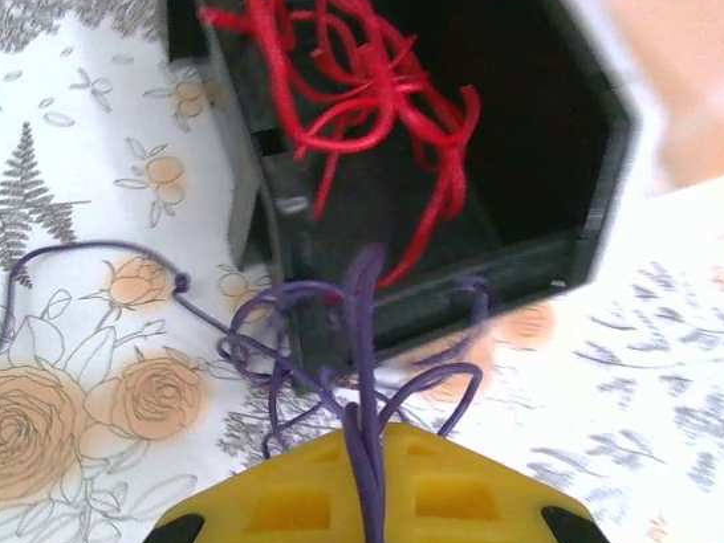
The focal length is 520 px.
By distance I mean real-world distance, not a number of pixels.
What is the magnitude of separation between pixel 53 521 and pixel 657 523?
21.6 cm

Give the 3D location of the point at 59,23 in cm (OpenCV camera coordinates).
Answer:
(-11.9, -9.7, 19.8)

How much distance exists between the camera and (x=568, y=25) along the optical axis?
0.16 m

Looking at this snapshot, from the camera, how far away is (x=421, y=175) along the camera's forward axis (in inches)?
8.75

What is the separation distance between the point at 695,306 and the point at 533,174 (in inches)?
5.10

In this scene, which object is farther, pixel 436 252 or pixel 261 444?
pixel 436 252

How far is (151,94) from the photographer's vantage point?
20.0 centimetres

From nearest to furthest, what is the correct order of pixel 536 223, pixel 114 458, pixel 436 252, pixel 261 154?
pixel 261 154, pixel 114 458, pixel 536 223, pixel 436 252

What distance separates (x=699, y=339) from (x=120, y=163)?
0.867 feet

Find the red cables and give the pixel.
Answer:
[357, 92]

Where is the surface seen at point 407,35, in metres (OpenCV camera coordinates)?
(0.021, -0.106, 0.230)

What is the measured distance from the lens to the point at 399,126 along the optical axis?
22.7 cm

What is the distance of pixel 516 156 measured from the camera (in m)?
0.19

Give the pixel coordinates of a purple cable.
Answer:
[363,343]

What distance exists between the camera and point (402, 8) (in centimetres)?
22.9

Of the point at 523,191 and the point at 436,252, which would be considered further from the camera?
the point at 436,252

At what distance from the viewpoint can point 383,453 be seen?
0.256 ft

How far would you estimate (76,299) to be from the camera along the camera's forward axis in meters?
0.17

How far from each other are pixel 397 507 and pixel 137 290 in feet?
0.46
